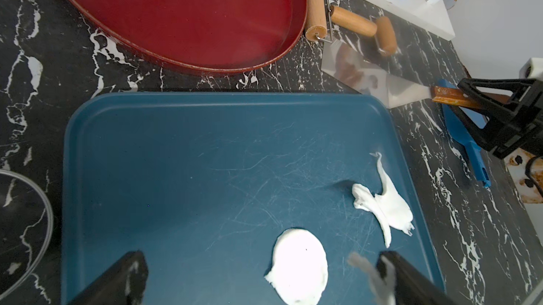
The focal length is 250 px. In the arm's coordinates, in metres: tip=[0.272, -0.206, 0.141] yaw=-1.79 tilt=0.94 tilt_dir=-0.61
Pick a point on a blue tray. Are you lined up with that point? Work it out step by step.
Blue tray: pixel (186, 177)
Spot straight below the gripper: (192, 247)
Gap right in the image ≈ -0.011 m
Gap up in the image ≈ 0.052 m
Image right, in the arm's axes = (cos(yaw), sin(yaw)) = (cos(-1.79), sin(-1.79)) = (-0.217, -0.976)
Image up, in the arm's axes = (-sin(yaw), cos(yaw)) = (0.976, -0.217)
Move = gap right * image right + gap up * image up = -0.011 * (-0.217, -0.976) + 0.052 * (0.976, -0.217) = (0.053, -0.001) m
Goal = tip + move = (0.272, -0.206) + (0.053, -0.001) = (0.325, -0.207) m
Length of the move = sqrt(0.053^2 + (-0.001)^2) = 0.053 m
Lined up (within 0.02 m)? 0.053 >= 0.02, so no
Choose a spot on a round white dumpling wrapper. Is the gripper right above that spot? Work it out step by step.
Round white dumpling wrapper: pixel (299, 269)
Spot straight below the gripper: (192, 247)
Gap right in the image ≈ 0.099 m
Gap up in the image ≈ -0.020 m
Image right, in the arm's axes = (cos(yaw), sin(yaw)) = (cos(-1.79), sin(-1.79)) = (-0.217, -0.976)
Image up, in the arm's axes = (-sin(yaw), cos(yaw)) = (0.976, -0.217)
Move = gap right * image right + gap up * image up = 0.099 * (-0.217, -0.976) + (-0.020) * (0.976, -0.217) = (-0.041, -0.092) m
Goal = tip + move = (0.272, -0.206) + (-0.041, -0.092) = (0.231, -0.298) m
Length of the move = sqrt((-0.041)^2 + (-0.092)^2) = 0.101 m
Lined up (within 0.02 m)? 0.101 >= 0.02, so no
